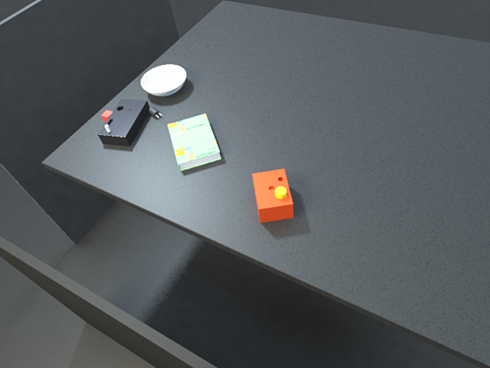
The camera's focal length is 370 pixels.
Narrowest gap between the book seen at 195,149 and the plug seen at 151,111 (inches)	2.9
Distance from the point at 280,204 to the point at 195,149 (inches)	13.6
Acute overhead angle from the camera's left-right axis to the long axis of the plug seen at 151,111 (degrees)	47
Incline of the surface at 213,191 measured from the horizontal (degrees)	0
